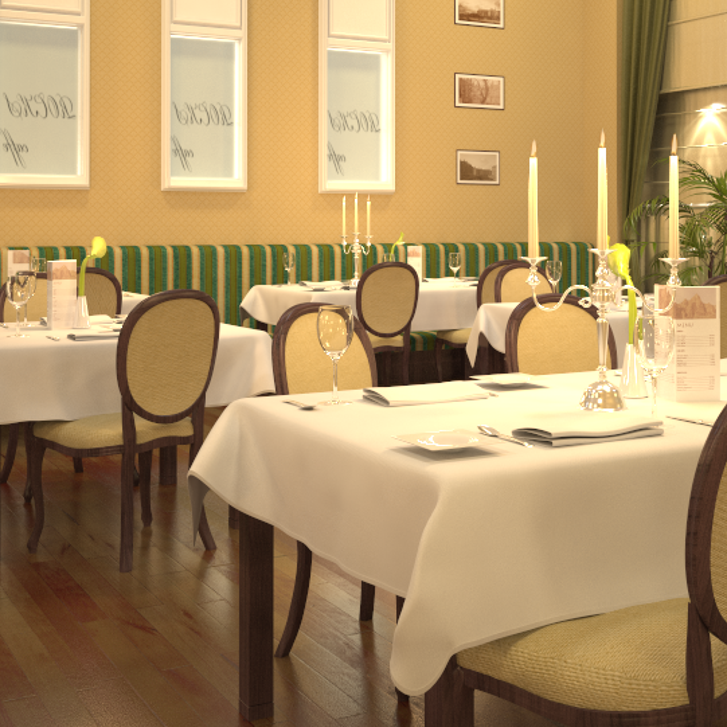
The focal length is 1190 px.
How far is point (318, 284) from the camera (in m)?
8.24
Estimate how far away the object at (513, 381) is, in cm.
310.4
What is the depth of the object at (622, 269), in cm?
296.8
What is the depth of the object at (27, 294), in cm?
497.5
